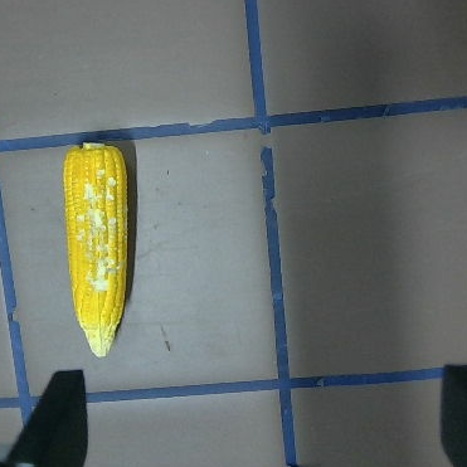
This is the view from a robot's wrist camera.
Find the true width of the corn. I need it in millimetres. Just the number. 46
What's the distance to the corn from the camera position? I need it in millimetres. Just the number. 458
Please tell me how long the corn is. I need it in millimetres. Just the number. 180
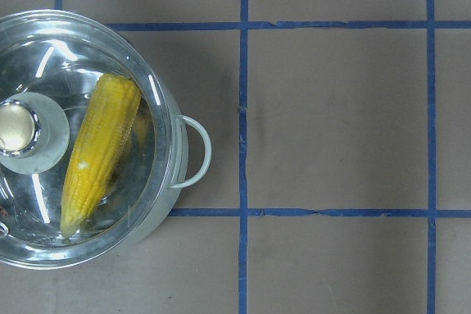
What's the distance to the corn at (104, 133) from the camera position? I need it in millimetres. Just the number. 396
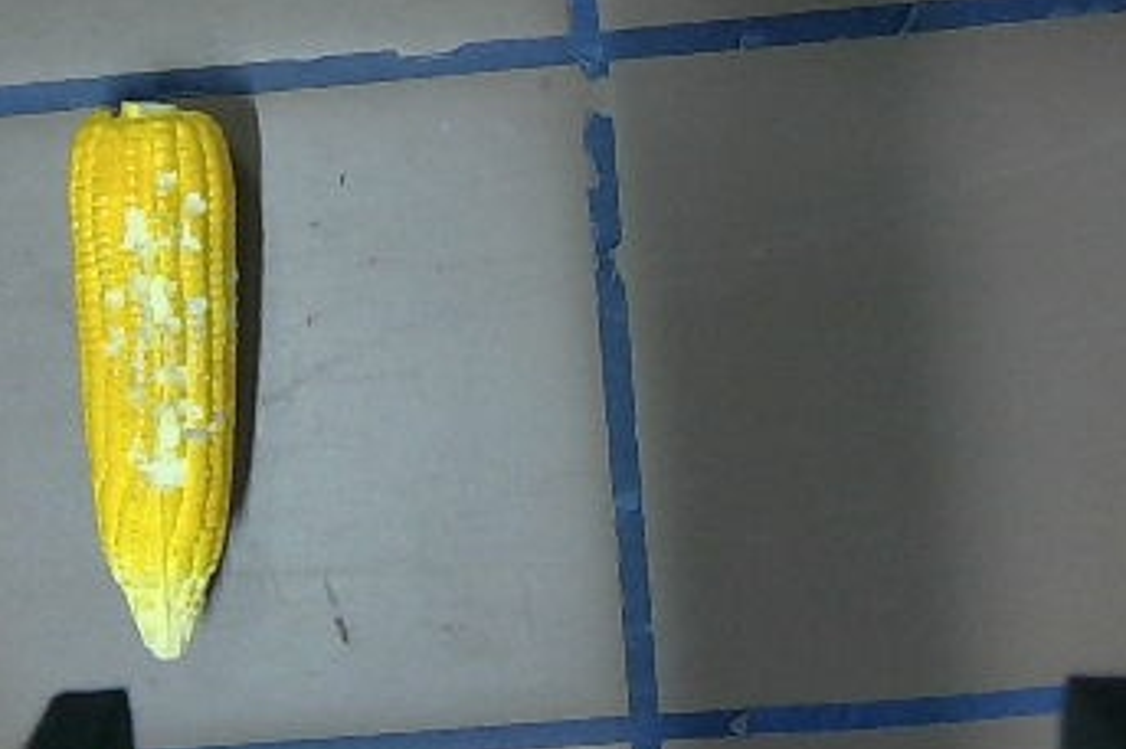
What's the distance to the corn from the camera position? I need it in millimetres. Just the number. 461
